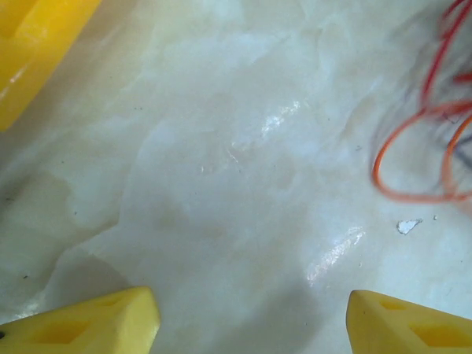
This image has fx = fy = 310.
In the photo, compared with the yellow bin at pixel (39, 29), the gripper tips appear lower.
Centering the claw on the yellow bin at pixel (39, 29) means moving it 54 mm left and 75 mm up.
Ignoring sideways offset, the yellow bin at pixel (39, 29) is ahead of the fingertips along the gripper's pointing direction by 18 mm.
